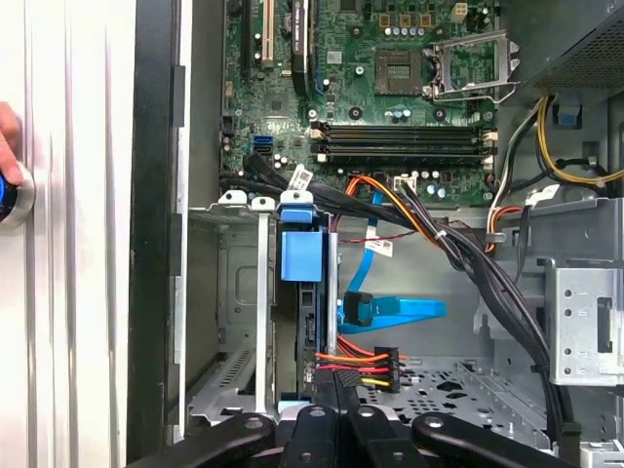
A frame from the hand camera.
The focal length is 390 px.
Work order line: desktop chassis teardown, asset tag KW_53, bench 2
(1) Relative to the camera, is the spot at pixel 218,339 farther off than the spot at pixel 136,243?
Solution: Yes.
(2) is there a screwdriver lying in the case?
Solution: no
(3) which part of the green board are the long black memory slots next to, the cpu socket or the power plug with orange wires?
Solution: the cpu socket
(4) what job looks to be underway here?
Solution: working inside an open desktop computer
(5) Along the viewing direction, how far away is the spot at pixel 592,337 in mm? Leave out the unit.
Solution: 199
(6) When you look at this photo, can you tell me which of the two, the spot near 297,255 or the green board near 391,107, is positioned farther away from the camera that took it?
Solution: green board
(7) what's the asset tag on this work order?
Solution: The asset tag is KW_53.
